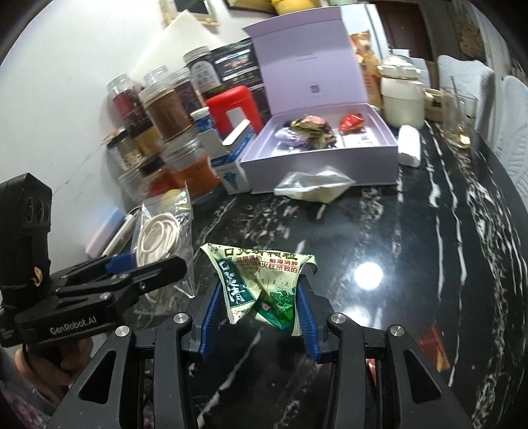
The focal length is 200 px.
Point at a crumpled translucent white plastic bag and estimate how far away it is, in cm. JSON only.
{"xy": [313, 188], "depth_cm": 21.5}
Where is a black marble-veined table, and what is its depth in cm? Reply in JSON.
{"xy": [412, 238], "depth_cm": 17.0}
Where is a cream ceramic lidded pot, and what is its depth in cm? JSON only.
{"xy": [401, 96], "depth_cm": 25.8}
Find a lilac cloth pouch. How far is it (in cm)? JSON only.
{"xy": [289, 136], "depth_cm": 36.8}
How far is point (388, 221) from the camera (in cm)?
19.7
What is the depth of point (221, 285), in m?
0.103
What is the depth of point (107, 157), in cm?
34.3
